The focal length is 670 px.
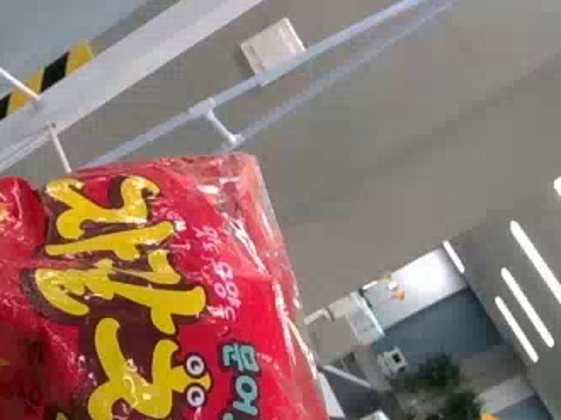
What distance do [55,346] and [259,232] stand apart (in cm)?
11.4

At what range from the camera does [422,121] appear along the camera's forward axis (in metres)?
1.357

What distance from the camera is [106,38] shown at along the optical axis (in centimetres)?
167.0

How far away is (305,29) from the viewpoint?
4.892 feet

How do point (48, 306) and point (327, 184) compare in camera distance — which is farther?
point (327, 184)

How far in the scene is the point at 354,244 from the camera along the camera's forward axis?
1.692 meters

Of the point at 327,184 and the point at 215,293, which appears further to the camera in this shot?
the point at 327,184

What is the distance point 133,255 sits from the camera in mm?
217

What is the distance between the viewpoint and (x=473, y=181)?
1693mm

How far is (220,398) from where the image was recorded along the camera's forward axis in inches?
7.70

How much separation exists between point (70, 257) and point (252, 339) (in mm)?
65

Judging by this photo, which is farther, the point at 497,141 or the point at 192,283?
the point at 497,141

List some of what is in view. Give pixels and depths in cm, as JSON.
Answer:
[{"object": "snack bag", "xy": [136, 339], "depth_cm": 18.8}]

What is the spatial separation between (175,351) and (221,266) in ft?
0.137

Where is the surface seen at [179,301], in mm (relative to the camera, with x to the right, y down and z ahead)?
(-31, 28, 202)

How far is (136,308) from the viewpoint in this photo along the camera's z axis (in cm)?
19.2

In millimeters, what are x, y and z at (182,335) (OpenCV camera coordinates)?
(-29, 38, 197)
